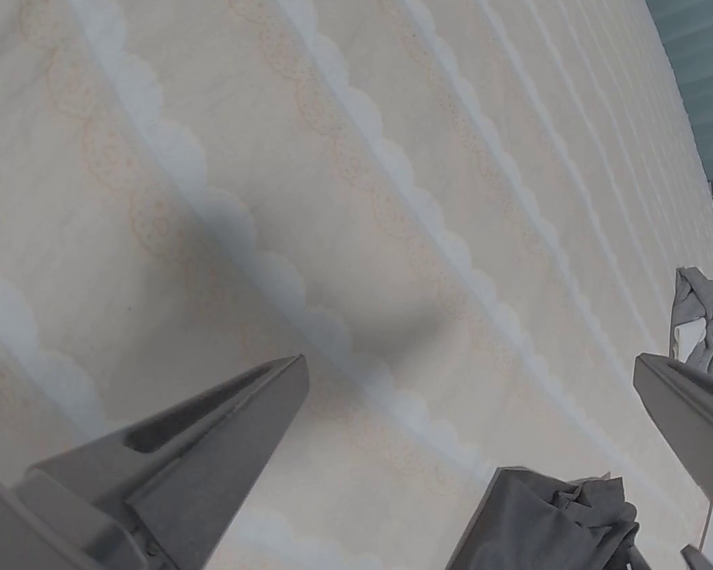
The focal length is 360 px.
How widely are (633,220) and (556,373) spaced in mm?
246

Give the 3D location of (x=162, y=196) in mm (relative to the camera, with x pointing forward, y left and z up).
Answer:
(118, 67, 26)

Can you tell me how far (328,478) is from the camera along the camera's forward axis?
15.2 cm

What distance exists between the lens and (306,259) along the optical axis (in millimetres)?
145

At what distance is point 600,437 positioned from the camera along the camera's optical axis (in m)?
0.283

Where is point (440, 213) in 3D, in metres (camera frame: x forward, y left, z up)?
(0.179, -0.043, 0.036)

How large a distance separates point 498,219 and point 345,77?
0.398ft

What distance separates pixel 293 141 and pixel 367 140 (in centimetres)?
3.6

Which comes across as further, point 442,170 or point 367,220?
point 442,170

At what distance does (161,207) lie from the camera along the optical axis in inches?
4.65

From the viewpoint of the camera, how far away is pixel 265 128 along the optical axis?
133 mm

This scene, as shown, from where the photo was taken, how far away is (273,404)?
0.094m

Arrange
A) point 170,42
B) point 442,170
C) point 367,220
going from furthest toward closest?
point 442,170, point 367,220, point 170,42

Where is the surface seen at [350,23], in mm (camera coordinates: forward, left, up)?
(145, 10, 123)

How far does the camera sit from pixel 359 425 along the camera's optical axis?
159 millimetres

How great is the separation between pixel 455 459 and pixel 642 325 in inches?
12.81

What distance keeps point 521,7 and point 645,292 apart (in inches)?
14.48

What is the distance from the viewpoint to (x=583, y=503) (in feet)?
0.795

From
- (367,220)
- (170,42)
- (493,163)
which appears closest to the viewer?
(170,42)

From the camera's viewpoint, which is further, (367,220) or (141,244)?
(367,220)

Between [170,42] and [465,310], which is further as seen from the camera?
[465,310]

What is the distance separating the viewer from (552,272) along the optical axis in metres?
0.235

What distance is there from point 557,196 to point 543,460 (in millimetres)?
202
